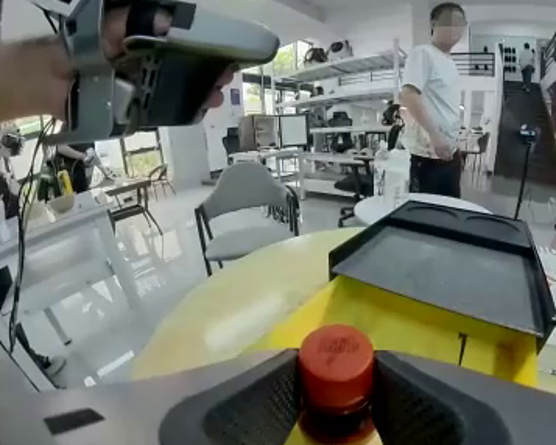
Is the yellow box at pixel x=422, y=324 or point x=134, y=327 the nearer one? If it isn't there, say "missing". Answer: yellow box at pixel x=422, y=324
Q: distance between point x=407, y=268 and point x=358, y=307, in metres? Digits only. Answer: 0.067
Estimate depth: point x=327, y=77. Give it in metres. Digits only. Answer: 3.323
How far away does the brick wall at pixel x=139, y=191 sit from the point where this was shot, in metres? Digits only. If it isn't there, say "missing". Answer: missing
